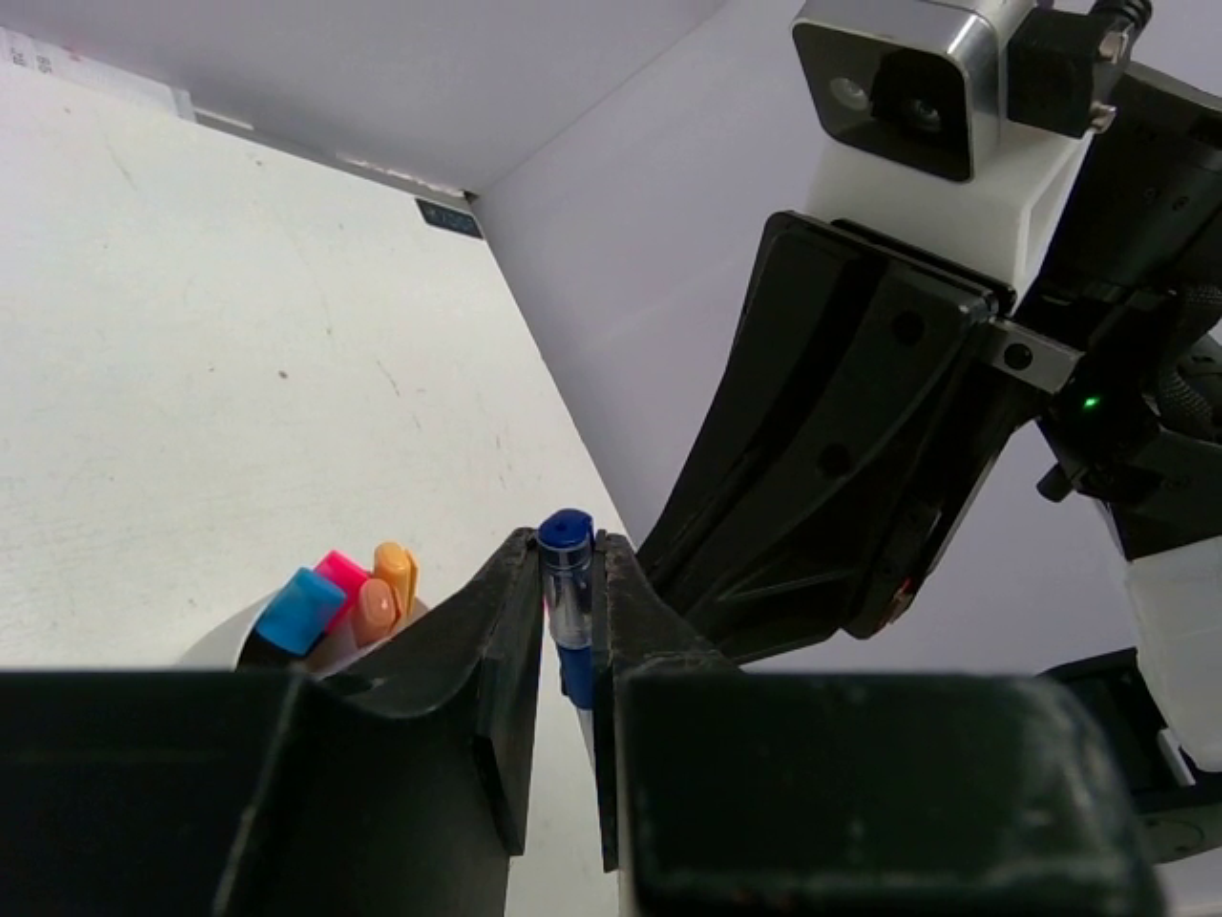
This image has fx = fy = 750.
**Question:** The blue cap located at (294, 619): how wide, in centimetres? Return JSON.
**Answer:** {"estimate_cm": 3.5}

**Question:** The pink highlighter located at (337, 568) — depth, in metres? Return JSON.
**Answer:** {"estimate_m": 0.351}

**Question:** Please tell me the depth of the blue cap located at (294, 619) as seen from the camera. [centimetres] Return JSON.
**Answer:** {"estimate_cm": 33.0}

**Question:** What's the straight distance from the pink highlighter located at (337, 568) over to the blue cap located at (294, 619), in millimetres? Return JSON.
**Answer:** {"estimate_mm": 31}

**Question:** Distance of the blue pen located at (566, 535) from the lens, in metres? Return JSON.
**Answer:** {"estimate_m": 0.131}

